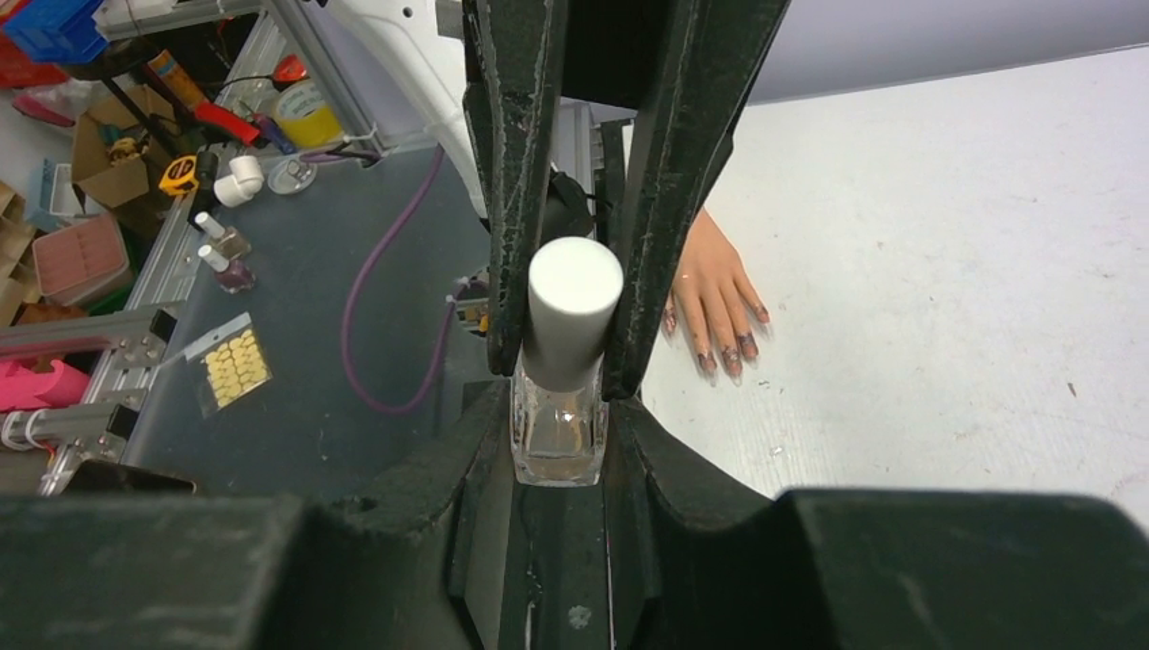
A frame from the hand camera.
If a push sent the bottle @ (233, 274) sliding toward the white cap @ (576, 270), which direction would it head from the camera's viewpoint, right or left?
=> Right.
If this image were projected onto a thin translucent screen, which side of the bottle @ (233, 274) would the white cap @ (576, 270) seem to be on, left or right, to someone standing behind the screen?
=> Left.
